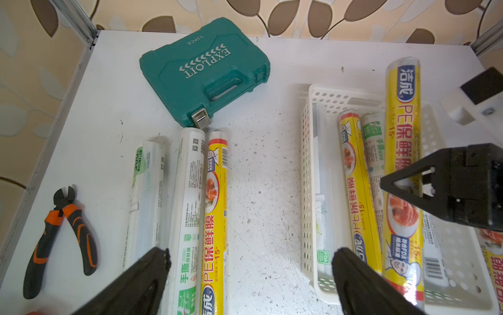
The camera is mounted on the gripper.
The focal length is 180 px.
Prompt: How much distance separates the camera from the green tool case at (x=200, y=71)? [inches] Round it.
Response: Around 15 inches.

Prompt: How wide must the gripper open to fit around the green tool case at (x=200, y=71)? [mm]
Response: Around 241 millimetres.

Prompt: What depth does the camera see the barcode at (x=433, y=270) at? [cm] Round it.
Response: Around 28 centimetres.

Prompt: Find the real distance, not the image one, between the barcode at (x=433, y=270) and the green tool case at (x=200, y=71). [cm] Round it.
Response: Around 54 centimetres.

